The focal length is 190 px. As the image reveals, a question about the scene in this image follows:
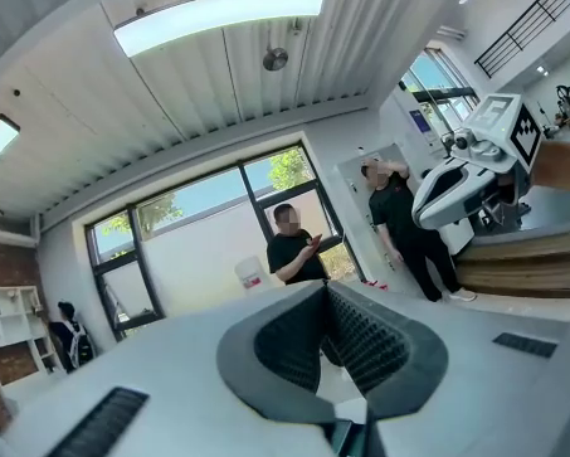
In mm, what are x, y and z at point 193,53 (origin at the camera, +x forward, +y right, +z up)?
(1273, -960, 1546)

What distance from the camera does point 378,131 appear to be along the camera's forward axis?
9.423 ft

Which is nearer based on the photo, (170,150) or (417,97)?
(170,150)

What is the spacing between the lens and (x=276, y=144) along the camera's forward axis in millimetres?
2915

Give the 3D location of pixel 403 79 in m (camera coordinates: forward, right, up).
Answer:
(3.453, 3.106, 3.959)

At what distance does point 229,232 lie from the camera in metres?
2.994

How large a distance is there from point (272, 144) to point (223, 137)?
0.773 meters

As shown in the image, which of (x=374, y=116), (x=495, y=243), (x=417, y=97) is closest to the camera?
(x=495, y=243)

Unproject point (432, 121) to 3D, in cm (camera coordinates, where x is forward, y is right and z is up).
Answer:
(345.7, 379.1, 268.1)

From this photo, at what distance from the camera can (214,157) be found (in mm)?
2663

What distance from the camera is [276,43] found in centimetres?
141.4

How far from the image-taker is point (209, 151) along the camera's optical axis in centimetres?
263.8

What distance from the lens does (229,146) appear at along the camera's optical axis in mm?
2674

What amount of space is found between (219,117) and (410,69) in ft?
18.421

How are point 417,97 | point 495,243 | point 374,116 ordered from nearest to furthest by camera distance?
1. point 495,243
2. point 374,116
3. point 417,97

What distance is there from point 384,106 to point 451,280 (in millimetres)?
3367

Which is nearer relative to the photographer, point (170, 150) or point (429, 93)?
point (170, 150)

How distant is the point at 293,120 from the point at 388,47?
186.9 cm

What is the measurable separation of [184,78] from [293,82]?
54.88 inches

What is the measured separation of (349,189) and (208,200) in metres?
2.175

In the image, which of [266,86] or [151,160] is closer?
[266,86]

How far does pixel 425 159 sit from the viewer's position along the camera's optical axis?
289.0cm

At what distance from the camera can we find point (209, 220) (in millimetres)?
2991
